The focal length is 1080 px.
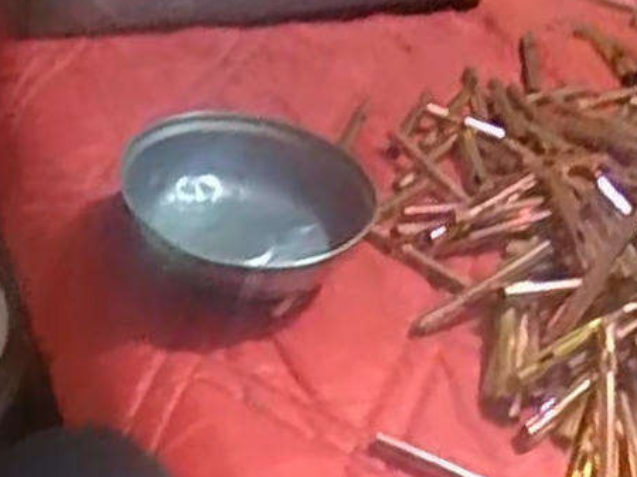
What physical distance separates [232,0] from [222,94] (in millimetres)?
92

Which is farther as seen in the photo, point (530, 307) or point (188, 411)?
point (530, 307)

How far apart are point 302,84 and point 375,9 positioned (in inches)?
4.57

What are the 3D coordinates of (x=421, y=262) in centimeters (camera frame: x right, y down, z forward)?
(6.1, 1.4, 65.5)

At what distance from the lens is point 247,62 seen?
32.26 inches

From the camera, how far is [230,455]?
50.2 centimetres

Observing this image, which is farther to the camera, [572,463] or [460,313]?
[460,313]

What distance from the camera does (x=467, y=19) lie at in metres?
0.908

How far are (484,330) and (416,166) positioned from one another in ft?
0.534

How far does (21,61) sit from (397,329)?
1.231 feet

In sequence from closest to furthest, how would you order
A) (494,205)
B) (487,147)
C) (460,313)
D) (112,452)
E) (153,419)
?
(112,452) < (153,419) < (460,313) < (494,205) < (487,147)

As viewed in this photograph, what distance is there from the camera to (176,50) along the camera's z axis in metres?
0.811

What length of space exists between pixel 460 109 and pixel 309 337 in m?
0.288

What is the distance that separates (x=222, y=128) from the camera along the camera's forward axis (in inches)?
25.71

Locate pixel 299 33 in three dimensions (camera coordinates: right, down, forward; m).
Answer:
(-0.015, -0.162, 0.849)

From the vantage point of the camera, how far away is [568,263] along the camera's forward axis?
0.626 metres

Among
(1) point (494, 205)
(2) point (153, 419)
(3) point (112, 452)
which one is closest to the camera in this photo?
(3) point (112, 452)

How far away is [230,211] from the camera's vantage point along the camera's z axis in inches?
26.14

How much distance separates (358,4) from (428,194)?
9.81 inches

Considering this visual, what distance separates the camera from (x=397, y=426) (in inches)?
21.29

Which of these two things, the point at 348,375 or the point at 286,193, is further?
the point at 286,193

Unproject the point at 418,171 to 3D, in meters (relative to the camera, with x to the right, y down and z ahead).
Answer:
(0.066, -0.044, 0.725)

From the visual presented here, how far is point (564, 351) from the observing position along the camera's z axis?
1.902 feet
